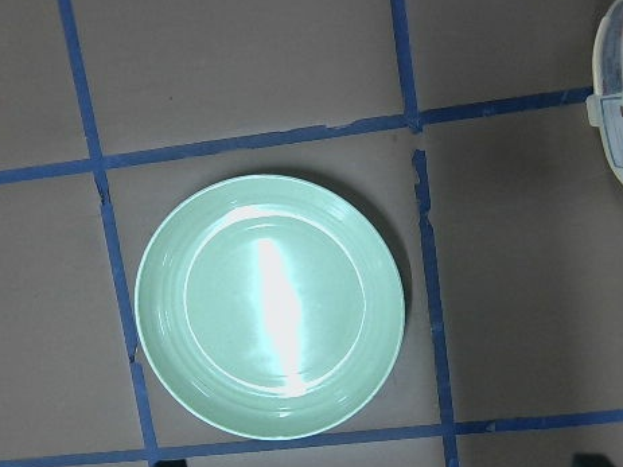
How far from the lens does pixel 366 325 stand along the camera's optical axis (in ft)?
1.57

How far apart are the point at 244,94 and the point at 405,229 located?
15.7 centimetres

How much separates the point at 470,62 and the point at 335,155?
11.6cm

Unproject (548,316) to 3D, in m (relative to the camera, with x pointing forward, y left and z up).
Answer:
(0.466, -0.179, -0.063)

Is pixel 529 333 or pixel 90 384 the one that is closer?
pixel 529 333

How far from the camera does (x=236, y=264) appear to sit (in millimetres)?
486

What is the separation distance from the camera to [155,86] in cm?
47.5

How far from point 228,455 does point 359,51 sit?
0.34 m

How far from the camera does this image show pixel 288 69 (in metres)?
0.46

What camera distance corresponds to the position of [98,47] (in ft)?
1.56

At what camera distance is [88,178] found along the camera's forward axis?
19.37 inches

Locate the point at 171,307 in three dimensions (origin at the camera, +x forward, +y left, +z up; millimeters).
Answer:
(495, 110, -59)

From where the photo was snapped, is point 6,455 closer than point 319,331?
No

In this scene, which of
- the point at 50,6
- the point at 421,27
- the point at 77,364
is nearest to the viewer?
the point at 421,27

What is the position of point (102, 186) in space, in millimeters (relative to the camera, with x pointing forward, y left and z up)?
(492, 162, 37)

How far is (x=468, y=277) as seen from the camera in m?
0.47

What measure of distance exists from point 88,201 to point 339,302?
0.697 ft

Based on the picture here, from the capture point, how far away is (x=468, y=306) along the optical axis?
0.47 meters

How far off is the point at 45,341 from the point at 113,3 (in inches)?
10.76

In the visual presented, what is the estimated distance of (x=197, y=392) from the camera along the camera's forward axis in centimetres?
49.9

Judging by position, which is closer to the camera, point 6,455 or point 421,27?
point 421,27

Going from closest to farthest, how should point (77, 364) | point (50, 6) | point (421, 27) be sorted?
point (421, 27)
point (50, 6)
point (77, 364)

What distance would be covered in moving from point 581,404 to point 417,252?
173 millimetres
